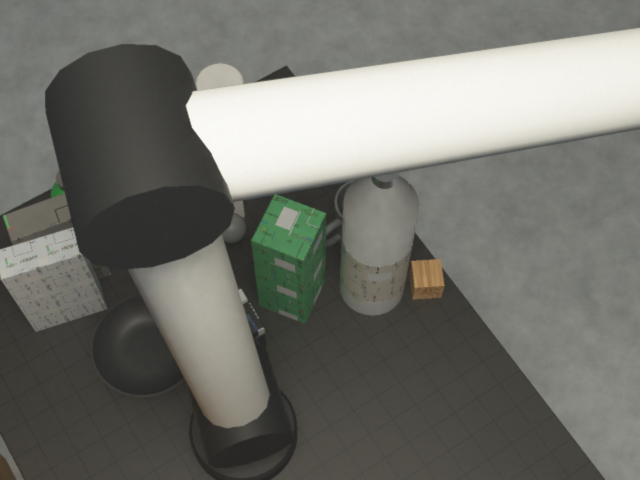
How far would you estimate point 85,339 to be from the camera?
4.509 feet

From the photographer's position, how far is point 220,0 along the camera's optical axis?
272.4cm

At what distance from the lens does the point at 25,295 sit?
1.281 meters

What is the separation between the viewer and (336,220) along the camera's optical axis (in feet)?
4.512

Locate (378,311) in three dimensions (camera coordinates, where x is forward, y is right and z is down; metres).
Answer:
(1.380, 0.078, 0.095)

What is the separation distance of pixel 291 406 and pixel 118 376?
231 millimetres

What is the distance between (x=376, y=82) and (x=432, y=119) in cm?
4.6

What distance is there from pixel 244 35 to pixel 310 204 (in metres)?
1.311

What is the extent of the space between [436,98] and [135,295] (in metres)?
0.752

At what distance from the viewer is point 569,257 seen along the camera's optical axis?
94.27 inches

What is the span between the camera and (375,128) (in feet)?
2.303

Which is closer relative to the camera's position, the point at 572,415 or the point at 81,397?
the point at 81,397

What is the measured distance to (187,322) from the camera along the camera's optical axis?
855 mm

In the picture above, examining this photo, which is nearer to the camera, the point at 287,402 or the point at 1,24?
the point at 287,402

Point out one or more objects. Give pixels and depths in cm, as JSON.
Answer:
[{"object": "cube", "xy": [426, 279], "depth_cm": 137.2}, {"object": "box", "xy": [51, 280], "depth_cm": 127.1}]

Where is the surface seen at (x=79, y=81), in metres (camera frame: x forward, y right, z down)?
(0.662, -0.154, -0.101)

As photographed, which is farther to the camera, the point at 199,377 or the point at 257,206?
the point at 257,206

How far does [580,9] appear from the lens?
8.905 ft
